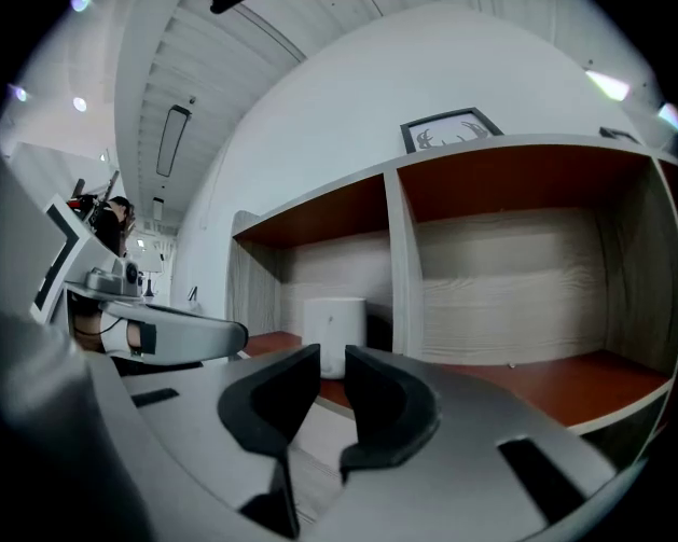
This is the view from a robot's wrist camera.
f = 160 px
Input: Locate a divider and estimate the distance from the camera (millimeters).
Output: (x=400, y=266), 110 millimetres
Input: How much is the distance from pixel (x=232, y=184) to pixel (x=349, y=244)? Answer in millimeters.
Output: 889
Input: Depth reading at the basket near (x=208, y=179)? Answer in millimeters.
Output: not visible
